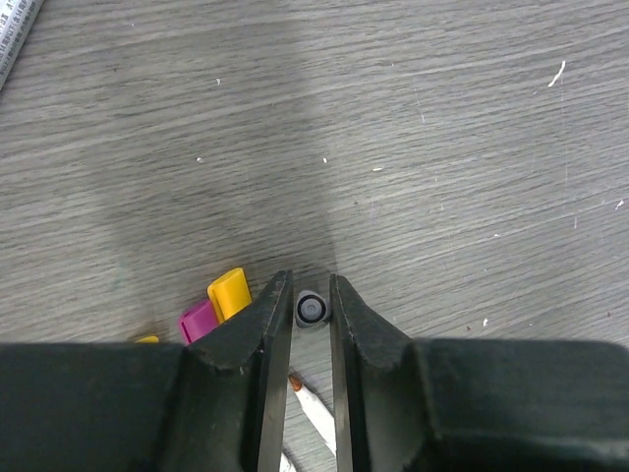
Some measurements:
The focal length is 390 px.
Which is at a greater distance from the camera, the surface at <585, 174> or the surface at <257, 329>?
The more distant is the surface at <585, 174>.
Which is at a greater distance from the camera, the surface at <576, 273> or the surface at <303, 147>?
The more distant is the surface at <576, 273>.
what is distance of the surface at <83, 293> to the camera
About 5.3 inches.
the depth at the surface at <172, 249>?
Around 5.5 inches.
Give the depth of the surface at <28, 146> relative to the camera.
Estimated at 4.8 inches.
